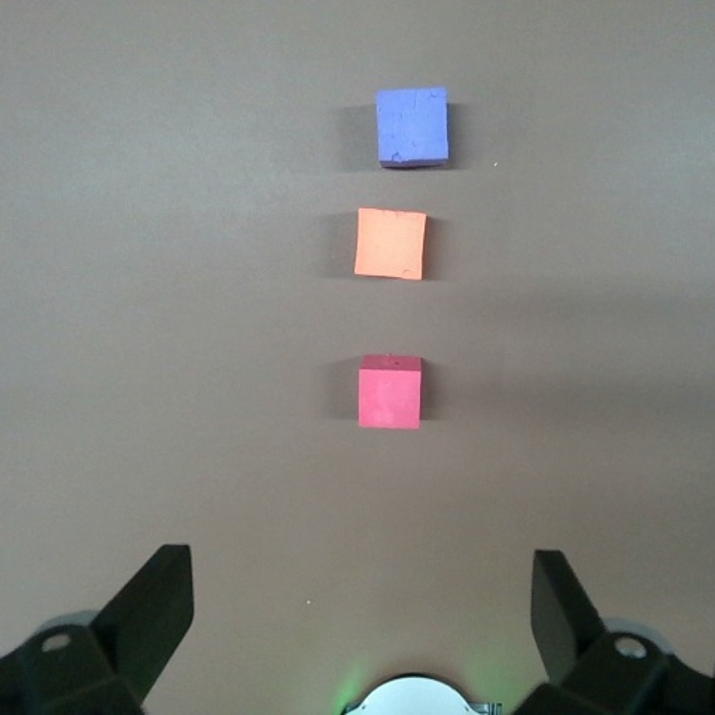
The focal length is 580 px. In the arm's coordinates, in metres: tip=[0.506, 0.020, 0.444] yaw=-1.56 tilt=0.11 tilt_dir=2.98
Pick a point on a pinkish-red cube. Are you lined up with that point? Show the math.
Pinkish-red cube: at (389, 379)
Where the gripper would land: (397, 339)
Offset right in the picture: about -0.007 m
Offset up in the picture: about -0.030 m
Picture right, in the arm's axes = (cos(yaw), sin(yaw)) = (cos(-1.56), sin(-1.56)) = (0.011, -1.000)
Picture up, in the arm's axes = (-sin(yaw), cos(yaw)) = (1.000, 0.011)
Move = offset right * picture right + offset up * picture up = -0.007 * (0.011, -1.000) + (-0.030) * (1.000, 0.011) = (-0.030, 0.007) m
Goal = tip + move = (0.506, 0.020) + (-0.030, 0.007) = (0.476, 0.027) m
Length of the move = sqrt((-0.030)^2 + 0.007^2) = 0.031 m
Lined up (within 0.02 m)? 0.031 >= 0.02, so no
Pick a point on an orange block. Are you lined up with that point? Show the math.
Orange block: at (389, 252)
Where the gripper would land: (397, 339)
Offset right in the picture: about -0.004 m
Offset up in the picture: about 0.090 m
Picture right, in the arm's axes = (cos(yaw), sin(yaw)) = (cos(-1.56), sin(-1.56)) = (0.011, -1.000)
Picture up, in the arm's axes = (-sin(yaw), cos(yaw)) = (1.000, 0.011)
Move = offset right * picture right + offset up * picture up = -0.004 * (0.011, -1.000) + 0.090 * (1.000, 0.011) = (0.090, 0.005) m
Goal = tip + move = (0.506, 0.020) + (0.090, 0.005) = (0.596, 0.025) m
Length of the move = sqrt(0.090^2 + 0.005^2) = 0.090 m
Lined up (within 0.02 m)? 0.090 >= 0.02, so no
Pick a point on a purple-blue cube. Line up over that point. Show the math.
Purple-blue cube: at (413, 115)
Where the gripper would land: (397, 339)
Offset right in the picture: about 0.018 m
Offset up in the picture: about 0.208 m
Picture right, in the arm's axes = (cos(yaw), sin(yaw)) = (cos(-1.56), sin(-1.56)) = (0.011, -1.000)
Picture up, in the arm's axes = (-sin(yaw), cos(yaw)) = (1.000, 0.011)
Move = offset right * picture right + offset up * picture up = 0.018 * (0.011, -1.000) + 0.208 * (1.000, 0.011) = (0.208, -0.016) m
Goal = tip + move = (0.506, 0.020) + (0.208, -0.016) = (0.714, 0.004) m
Length of the move = sqrt(0.208^2 + (-0.016)^2) = 0.209 m
Already lined up (within 0.02 m)? 0.209 >= 0.02, so no
